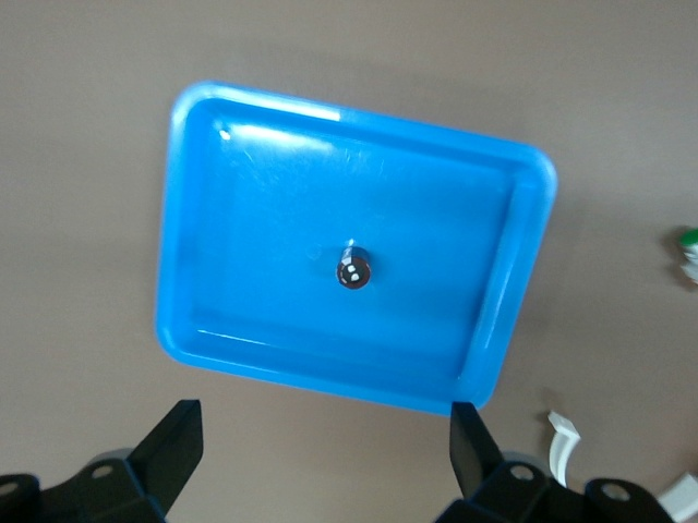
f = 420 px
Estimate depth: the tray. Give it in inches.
About 15.8 inches
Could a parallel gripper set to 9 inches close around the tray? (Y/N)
N
